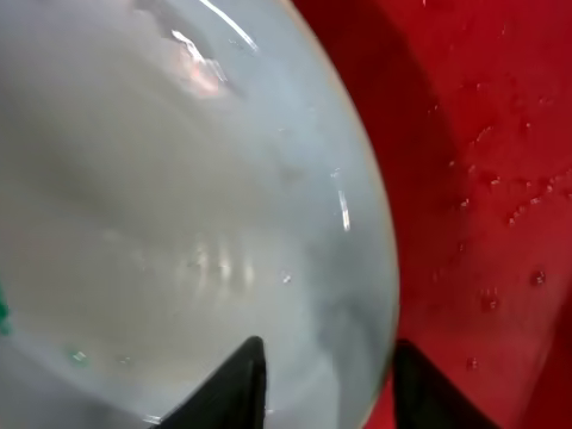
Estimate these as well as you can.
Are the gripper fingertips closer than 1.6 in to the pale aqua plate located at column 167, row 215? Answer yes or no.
No

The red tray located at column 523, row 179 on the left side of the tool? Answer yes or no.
No

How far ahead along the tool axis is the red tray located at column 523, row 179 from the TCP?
0.8 cm ahead.

